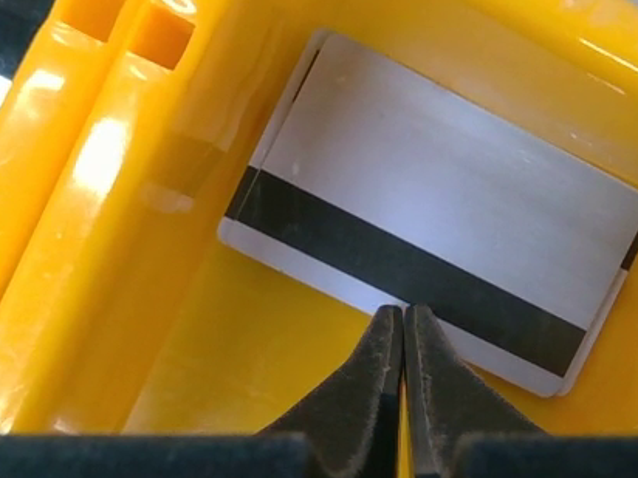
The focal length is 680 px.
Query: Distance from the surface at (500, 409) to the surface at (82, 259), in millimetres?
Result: 58 mm
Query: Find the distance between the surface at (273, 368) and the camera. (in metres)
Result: 0.169 m
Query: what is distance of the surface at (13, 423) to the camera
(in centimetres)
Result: 9.4 cm
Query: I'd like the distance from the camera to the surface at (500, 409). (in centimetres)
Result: 8.4 cm
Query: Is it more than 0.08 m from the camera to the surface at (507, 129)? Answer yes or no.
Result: Yes
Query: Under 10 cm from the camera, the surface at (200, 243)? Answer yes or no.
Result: No
